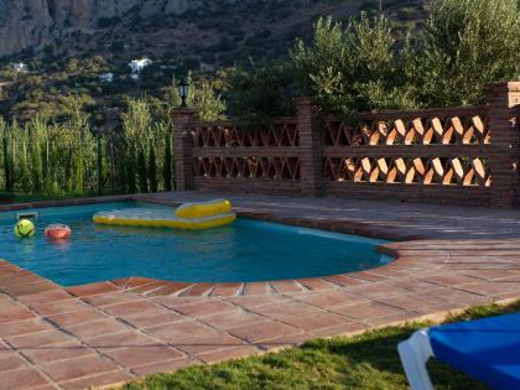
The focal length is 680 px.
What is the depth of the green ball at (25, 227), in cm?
1032.8
